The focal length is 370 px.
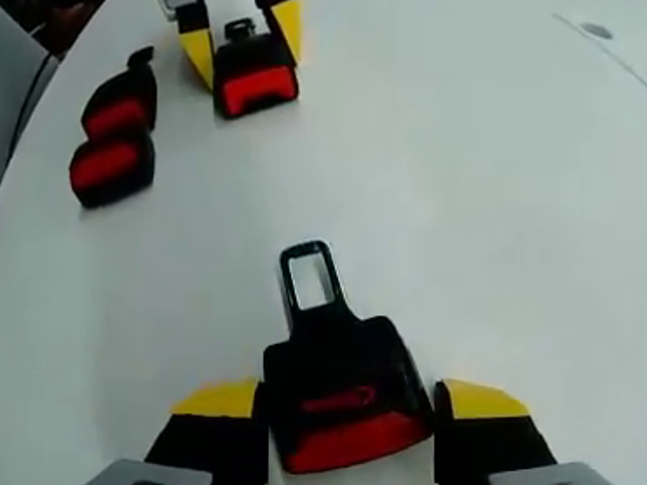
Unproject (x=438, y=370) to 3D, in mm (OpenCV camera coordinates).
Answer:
(43, 49, 128)

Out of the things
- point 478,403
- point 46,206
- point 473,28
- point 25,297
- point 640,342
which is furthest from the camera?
point 473,28

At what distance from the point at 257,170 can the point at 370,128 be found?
69 millimetres

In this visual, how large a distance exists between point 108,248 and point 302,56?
0.642ft

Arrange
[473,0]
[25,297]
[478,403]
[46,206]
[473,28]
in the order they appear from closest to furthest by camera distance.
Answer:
[478,403]
[25,297]
[46,206]
[473,28]
[473,0]

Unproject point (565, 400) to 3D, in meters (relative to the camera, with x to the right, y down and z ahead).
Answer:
(0.094, 0.064, 0.112)

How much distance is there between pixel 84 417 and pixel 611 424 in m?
0.23

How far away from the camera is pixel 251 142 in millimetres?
208

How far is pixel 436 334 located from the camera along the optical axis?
13.6 centimetres

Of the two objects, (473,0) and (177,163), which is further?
(473,0)

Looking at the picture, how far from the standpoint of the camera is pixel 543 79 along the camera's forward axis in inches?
8.65

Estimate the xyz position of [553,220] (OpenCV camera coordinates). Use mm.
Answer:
(113, -10, 156)

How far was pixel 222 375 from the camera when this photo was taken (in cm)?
13.7

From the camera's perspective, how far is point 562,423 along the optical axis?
108 mm

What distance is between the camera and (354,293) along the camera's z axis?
150 millimetres

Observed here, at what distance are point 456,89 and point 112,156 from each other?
216 mm

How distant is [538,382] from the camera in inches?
4.66

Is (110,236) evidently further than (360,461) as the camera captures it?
Yes

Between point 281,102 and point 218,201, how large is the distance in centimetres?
8.3

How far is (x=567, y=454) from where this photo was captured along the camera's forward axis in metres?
0.10

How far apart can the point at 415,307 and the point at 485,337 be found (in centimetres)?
3.1

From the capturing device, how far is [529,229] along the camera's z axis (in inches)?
6.13
